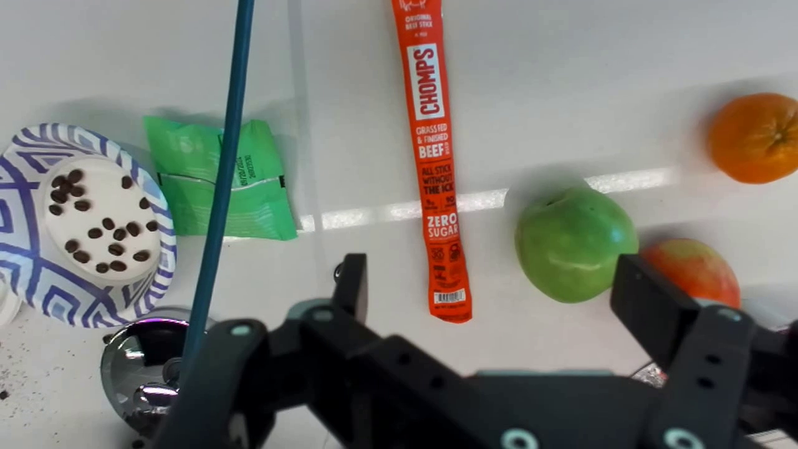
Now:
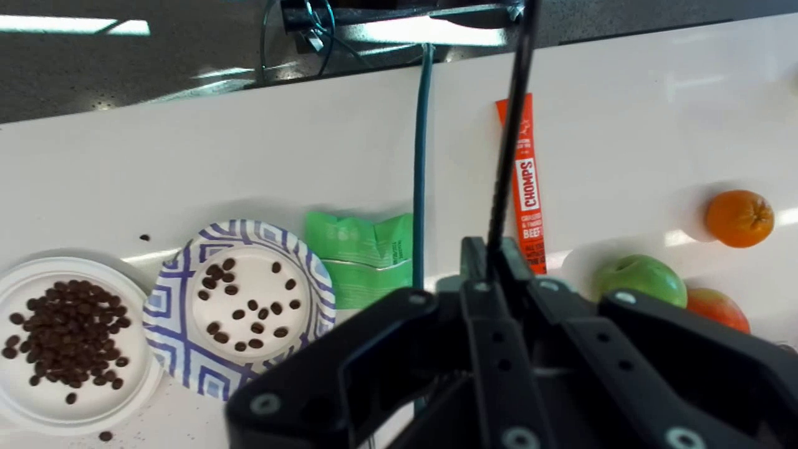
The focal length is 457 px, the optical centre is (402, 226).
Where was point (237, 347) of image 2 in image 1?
[98, 268]
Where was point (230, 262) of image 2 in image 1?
[77, 174]
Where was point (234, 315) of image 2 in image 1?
[90, 234]
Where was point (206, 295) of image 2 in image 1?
[58, 210]
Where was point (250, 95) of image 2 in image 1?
out of view
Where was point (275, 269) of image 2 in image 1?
[126, 185]
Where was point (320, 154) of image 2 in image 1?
[159, 41]
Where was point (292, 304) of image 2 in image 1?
[149, 226]
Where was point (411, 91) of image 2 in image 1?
out of view
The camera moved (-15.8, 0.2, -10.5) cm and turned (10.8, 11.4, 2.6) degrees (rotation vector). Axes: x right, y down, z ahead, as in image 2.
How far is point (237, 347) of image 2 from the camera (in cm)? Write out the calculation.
Same point in image 1: (98, 268)
Lens distortion: small
Without the rotation = (98, 268) rotated by (-10.8, -11.4, -2.6) degrees = (-69, 394)
Disparity in x = -69 − 237 = -306 px
Pixels from centre = -69 − 402 = -471 px
Depth = (focal length × move right − pixels from centre × move ahead) / disparity = (457 × (-15.8) − (-471) × (-10.5)) / (-306) = (-7220.6 − 4945.5) / (-306) = -12166.1 / (-306) = 39.8 cm
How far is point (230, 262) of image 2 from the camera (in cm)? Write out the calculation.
Same point in image 1: (77, 174)
Lens distortion: small
Without the rotation = (77, 174) rotated by (-10.8, -11.4, -2.6) degrees = (-85, 279)
Disparity in x = -85 − 230 = -315 px
Pixels from centre = -85 − 402 = -487 px
Depth = (focal length × move right − pixels from centre × move ahead) / disparity = (457 × (-15.8) − (-487) × (-10.5)) / (-315) = (-7220.6 − 5113.5) / (-315) = -12334.1 / (-315) = 39.2 cm
